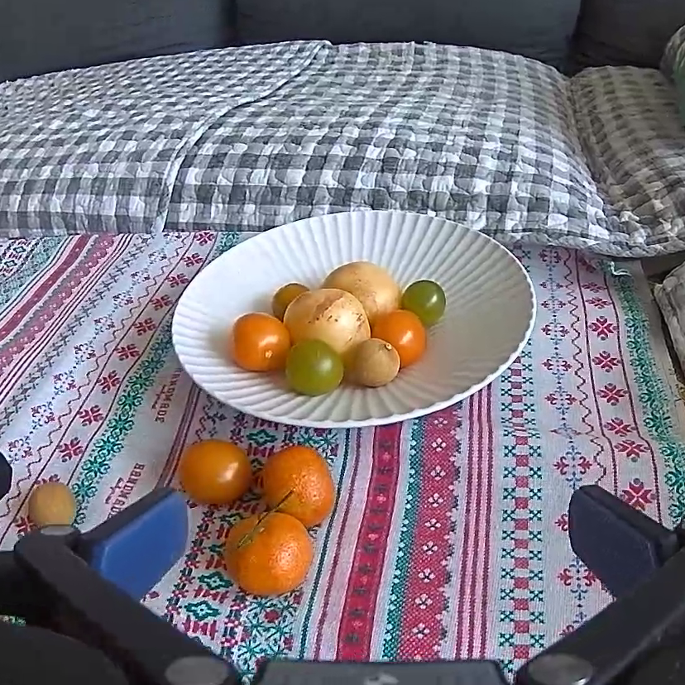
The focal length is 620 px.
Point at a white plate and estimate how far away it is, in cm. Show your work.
Location: (486, 328)
Edge pixels: (173, 341), (533, 298)
Span in pixels = √((533 − 173)² + (341 − 298)²) = 363 px
True span ≈ 20.7 cm
Depth = focal length × true span / span in pixels = 620 × 20.7 / 363 = 35.4 cm
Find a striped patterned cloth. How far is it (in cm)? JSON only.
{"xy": [35, 350], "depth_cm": 39.4}
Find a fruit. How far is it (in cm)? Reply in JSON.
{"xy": [274, 562], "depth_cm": 24.1}
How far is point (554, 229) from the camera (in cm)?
41.8
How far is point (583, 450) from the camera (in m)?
0.292
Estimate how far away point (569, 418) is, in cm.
32.7
